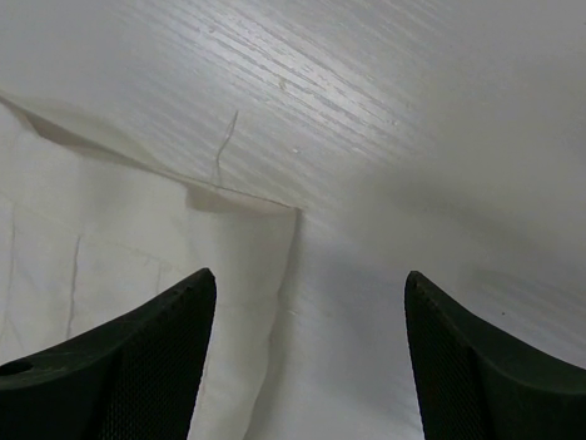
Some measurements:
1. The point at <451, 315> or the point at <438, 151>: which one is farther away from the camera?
point at <438, 151>
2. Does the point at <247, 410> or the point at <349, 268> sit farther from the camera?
point at <247, 410>
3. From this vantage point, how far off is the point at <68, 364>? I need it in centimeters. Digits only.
8.0
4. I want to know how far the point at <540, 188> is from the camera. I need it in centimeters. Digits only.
15.4
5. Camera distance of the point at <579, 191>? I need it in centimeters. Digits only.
15.0
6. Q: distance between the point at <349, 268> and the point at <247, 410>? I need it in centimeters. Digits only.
8.0
